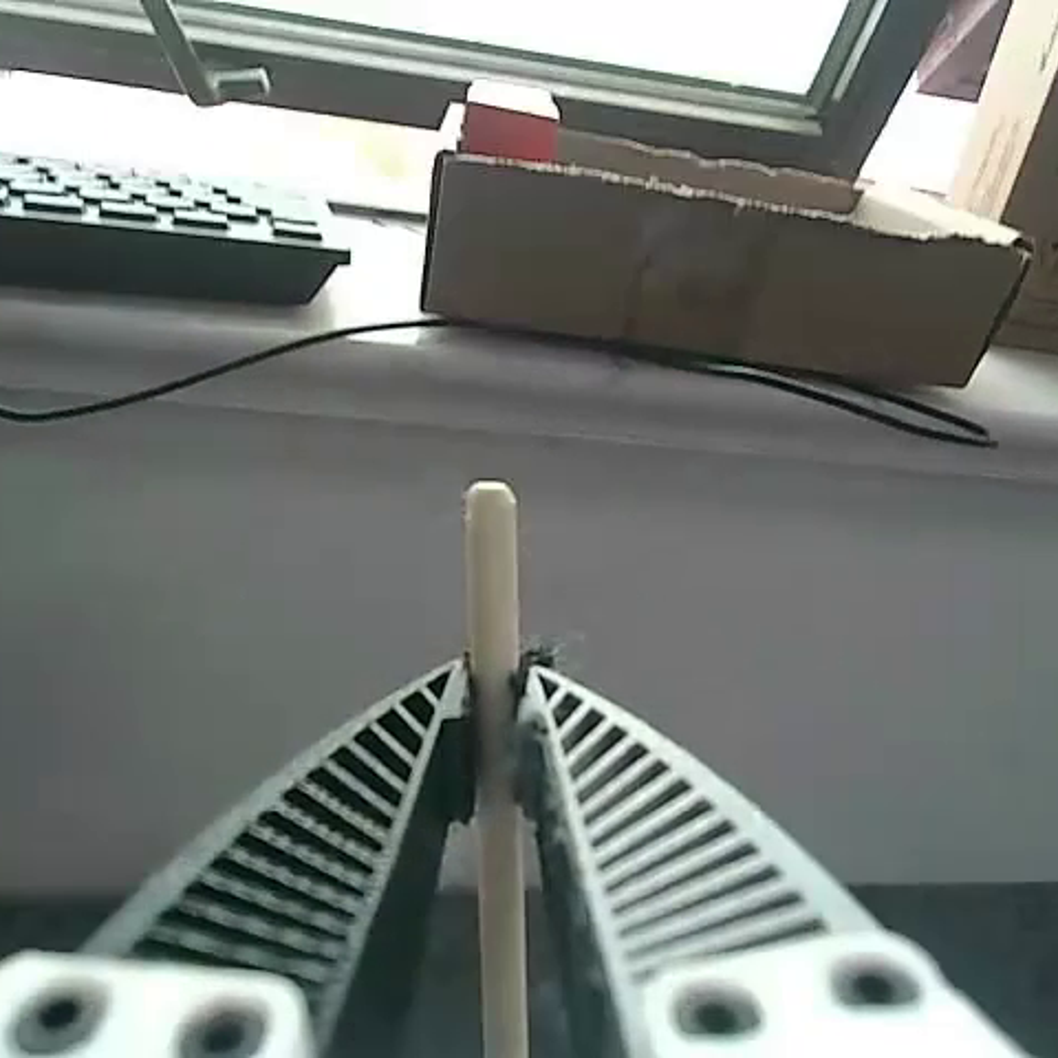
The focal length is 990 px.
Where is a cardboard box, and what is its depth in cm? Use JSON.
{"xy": [616, 241], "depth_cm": 29.6}
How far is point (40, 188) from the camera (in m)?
0.30
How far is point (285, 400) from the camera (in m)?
0.31
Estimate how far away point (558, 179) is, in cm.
28.5
